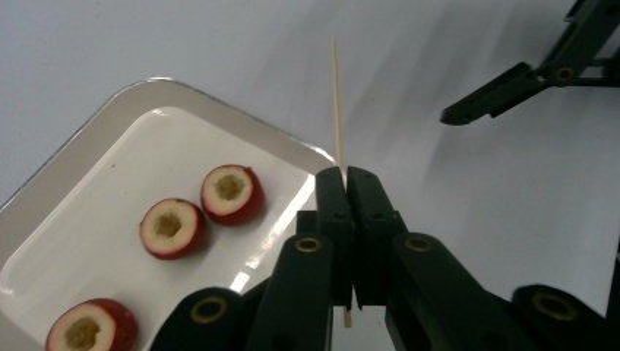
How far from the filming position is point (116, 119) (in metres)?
0.183

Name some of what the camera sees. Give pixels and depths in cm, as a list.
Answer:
- thin wooden skewer (337, 94): 19.7 cm
- tray (242, 122): 17.7 cm

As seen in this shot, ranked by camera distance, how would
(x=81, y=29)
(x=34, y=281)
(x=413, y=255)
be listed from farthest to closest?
(x=81, y=29) > (x=34, y=281) > (x=413, y=255)

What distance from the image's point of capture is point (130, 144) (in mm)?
185

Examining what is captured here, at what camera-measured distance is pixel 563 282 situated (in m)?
0.153

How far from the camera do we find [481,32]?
0.218 meters

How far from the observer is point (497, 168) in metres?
0.178

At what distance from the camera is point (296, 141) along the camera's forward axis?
16.6 centimetres

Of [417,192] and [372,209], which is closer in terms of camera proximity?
[372,209]

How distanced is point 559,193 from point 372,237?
0.155 metres

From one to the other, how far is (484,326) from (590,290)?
0.153m

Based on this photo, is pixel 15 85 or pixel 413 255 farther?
pixel 15 85

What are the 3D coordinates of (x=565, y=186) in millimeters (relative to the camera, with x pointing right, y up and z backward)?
(140, -6, -173)

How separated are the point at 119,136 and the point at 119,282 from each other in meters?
0.084

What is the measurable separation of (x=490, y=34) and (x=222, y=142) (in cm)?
19.5

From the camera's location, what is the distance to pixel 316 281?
60 mm

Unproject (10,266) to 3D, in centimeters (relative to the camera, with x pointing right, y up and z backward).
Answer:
(-15.0, -4.6, -15.9)

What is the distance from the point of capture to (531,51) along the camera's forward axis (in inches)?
8.29
